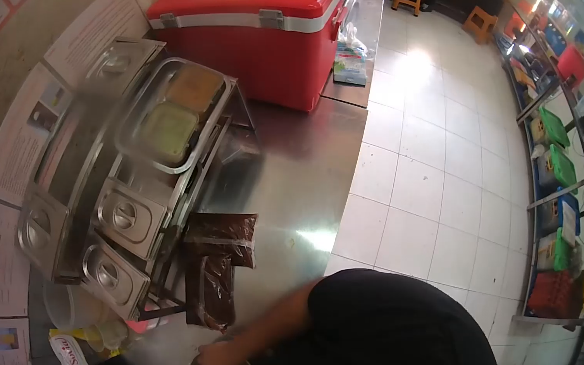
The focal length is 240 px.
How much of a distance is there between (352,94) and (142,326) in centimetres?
95.8

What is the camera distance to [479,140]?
156.7 cm

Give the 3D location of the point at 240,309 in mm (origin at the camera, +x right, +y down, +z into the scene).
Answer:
(-289, 708, 1180)

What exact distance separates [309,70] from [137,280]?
61.8cm

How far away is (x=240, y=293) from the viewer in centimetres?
115.2

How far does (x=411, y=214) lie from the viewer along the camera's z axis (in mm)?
1400

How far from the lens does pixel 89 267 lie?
0.341m

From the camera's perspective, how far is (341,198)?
0.625 m

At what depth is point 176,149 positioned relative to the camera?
1.341ft

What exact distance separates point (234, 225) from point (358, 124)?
1.534 feet

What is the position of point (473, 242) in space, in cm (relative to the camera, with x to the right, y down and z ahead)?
(130.1, 40.4, 129.1)

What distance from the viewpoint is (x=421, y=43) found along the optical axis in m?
2.111

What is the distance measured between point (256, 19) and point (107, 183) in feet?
1.512

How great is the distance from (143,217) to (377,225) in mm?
1324

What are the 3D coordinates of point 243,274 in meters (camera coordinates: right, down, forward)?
(-0.255, 0.479, 1.162)

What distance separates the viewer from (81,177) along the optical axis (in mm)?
321

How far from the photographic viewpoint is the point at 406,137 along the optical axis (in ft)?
5.384
